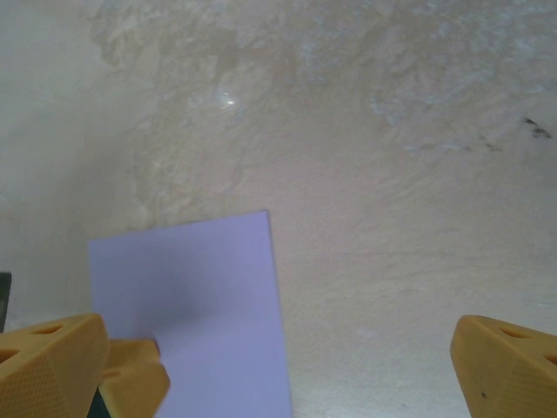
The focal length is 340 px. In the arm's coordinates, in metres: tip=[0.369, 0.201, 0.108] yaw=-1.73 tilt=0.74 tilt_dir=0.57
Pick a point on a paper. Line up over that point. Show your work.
Paper: pixel (192, 286)
Spot straight below the gripper: (376, 282)
Offset right in the picture ≈ -0.129 m
Offset up in the picture ≈ -0.013 m
Picture right, in the arm's axes = (cos(yaw), sin(yaw)) = (cos(-1.73), sin(-1.73)) = (-0.159, -0.987)
Picture up, in the arm's axes = (-sin(yaw), cos(yaw)) = (0.987, -0.159)
Move = offset right * picture right + offset up * picture up = -0.129 * (-0.159, -0.987) + (-0.013) * (0.987, -0.159) = (0.008, 0.129) m
Target = tip + move = (0.369, 0.201) + (0.008, 0.129) = (0.377, 0.330) m
Distance to move = sqrt(0.008^2 + 0.129^2) = 0.129 m
Lined up already (within 0.02 m)? 0.129 >= 0.02, so no
